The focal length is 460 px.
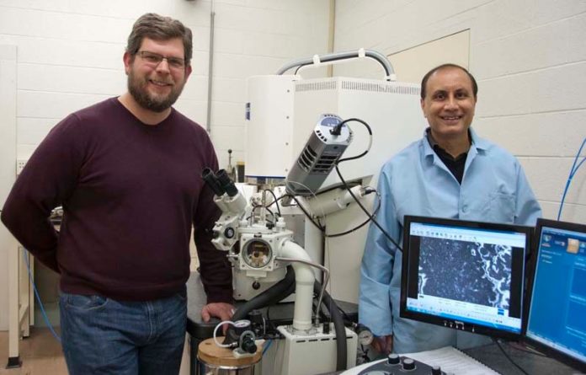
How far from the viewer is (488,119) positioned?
223 cm

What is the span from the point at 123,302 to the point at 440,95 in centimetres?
110

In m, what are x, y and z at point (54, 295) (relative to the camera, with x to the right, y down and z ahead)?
(-1.72, 0.78, 3.32)

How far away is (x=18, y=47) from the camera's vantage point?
3105 millimetres

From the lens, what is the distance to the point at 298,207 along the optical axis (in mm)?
1672

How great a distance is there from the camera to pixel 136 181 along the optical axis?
4.17ft

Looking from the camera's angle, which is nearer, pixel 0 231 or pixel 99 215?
pixel 99 215

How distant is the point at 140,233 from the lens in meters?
1.28

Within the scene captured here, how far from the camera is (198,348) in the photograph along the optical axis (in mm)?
1291

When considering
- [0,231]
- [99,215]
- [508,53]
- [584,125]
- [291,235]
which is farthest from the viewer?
[0,231]

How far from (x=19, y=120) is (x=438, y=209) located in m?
2.97

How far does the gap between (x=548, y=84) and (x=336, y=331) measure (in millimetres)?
1400

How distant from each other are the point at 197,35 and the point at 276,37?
62 cm

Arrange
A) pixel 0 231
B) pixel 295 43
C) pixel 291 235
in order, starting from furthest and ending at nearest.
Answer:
1. pixel 295 43
2. pixel 0 231
3. pixel 291 235

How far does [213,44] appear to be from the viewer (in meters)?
3.50

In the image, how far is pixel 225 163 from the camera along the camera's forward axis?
141 inches

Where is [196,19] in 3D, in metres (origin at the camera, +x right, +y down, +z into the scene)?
(-0.72, -1.26, 3.45)

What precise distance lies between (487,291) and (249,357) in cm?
59

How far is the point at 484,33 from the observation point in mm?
2266

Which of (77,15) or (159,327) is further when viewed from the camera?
(77,15)

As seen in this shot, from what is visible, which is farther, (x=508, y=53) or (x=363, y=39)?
(x=363, y=39)

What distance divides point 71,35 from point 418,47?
2.33m

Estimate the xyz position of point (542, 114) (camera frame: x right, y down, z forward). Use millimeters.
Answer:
(1059, -311, 1953)
